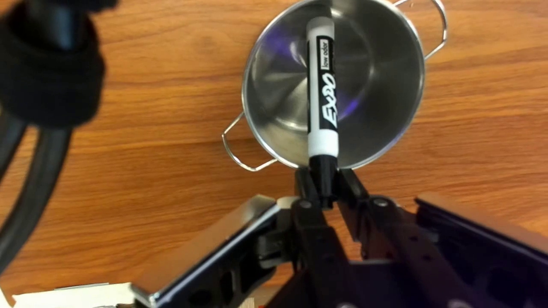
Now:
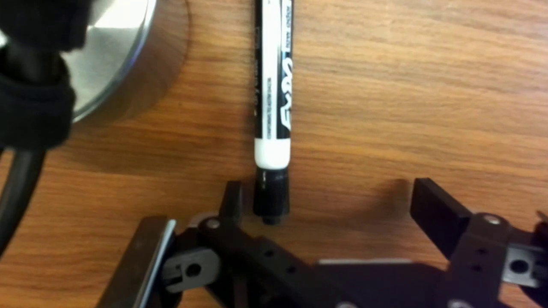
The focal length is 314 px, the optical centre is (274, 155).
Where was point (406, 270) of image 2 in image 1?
on the gripper
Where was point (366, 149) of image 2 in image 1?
[483, 114]
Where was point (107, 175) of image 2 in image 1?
hidden
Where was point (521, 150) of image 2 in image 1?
out of view
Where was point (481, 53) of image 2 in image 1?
out of view
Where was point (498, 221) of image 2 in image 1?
on the gripper
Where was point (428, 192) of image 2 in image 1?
on the gripper
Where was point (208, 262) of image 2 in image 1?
on the gripper
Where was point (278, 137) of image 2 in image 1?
moved
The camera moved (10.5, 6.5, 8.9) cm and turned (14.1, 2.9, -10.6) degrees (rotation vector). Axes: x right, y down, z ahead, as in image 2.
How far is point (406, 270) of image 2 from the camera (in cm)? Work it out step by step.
In image 1: it moves with the camera, so can't triangulate
Estimated depth ≈ 9.2 cm
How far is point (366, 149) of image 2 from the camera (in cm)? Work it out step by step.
In image 1: (483, 114)
Lens distortion: small
Corrected for the turn = (483, 114) rotated by (-14.1, -2.9, 10.6) degrees = (460, 228)
Disparity in x = 460 - 366 = 94 px
Pixels from centre = 460 - 274 = 186 px
Depth = (focal length · move right - pixels from centre · move ahead) / disparity = (314 · 10.5 - 186 · 8.9) / 94 = (3297 - 1655.4) / 94 = 1641.6 / 94 = 17.5 cm
